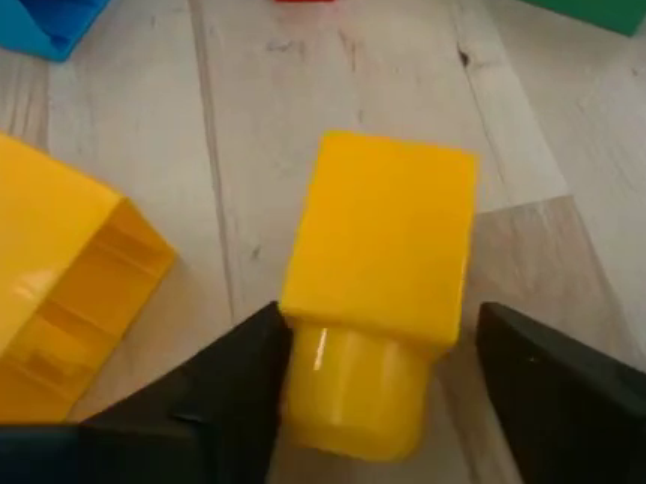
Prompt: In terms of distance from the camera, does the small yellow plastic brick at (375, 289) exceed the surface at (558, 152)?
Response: No.

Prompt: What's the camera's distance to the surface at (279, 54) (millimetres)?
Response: 147 mm or so.

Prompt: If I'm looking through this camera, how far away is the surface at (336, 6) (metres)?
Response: Roughly 0.15 m from the viewpoint.

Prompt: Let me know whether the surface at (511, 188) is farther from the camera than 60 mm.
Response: Yes.

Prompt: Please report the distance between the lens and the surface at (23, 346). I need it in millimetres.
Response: Close to 90 mm.

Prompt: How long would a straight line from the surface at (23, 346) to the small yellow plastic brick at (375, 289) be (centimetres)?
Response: I'd say 6 cm.

